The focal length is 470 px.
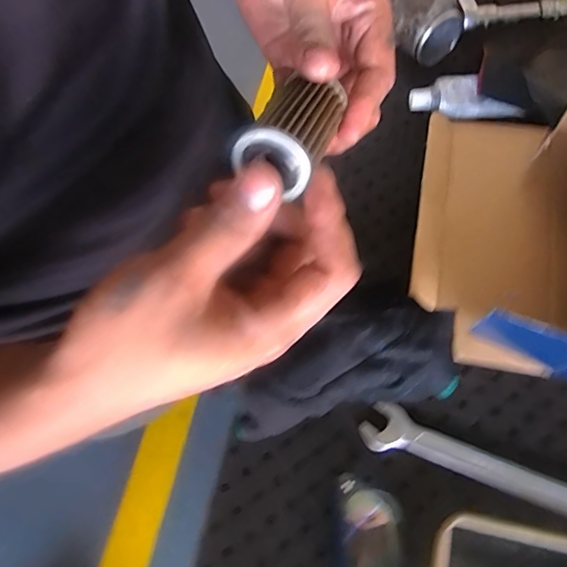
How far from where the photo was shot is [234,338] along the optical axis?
0.639 feet

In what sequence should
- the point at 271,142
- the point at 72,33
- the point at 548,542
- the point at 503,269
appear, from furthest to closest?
the point at 503,269 → the point at 548,542 → the point at 72,33 → the point at 271,142

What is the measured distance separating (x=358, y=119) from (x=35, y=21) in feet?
0.50

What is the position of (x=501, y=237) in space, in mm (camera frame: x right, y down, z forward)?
(161, -34, 331)

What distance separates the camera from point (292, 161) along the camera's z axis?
19.7cm

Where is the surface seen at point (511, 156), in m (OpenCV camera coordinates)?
(0.181, -0.101, 0.352)

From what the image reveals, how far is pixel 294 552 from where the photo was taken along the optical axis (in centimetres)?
29.8

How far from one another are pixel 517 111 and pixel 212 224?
0.29 metres

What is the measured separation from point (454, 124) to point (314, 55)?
194mm

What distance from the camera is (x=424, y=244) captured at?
0.33m

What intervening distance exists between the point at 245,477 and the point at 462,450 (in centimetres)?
13.9

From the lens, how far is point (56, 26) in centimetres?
21.8

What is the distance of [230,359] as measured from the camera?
0.20 metres

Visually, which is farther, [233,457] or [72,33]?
[233,457]

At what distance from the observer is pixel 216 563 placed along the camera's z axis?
300 mm

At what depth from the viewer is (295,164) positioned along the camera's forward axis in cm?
19.8

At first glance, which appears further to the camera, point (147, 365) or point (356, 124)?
point (356, 124)

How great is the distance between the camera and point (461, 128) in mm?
363

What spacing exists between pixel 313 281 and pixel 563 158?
27.1 cm

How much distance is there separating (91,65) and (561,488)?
360 mm

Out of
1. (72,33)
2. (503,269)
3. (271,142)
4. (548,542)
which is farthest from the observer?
(503,269)

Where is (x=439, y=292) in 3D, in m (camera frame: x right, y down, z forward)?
(0.109, 0.006, 0.321)

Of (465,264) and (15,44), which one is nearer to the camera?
(15,44)
